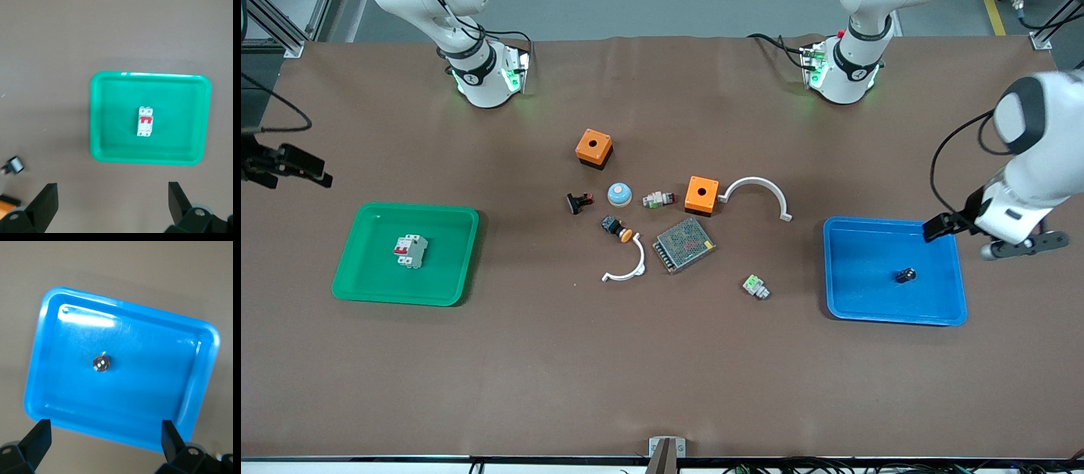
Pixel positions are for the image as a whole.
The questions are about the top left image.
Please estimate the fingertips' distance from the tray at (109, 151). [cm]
Something like 41.8 cm.
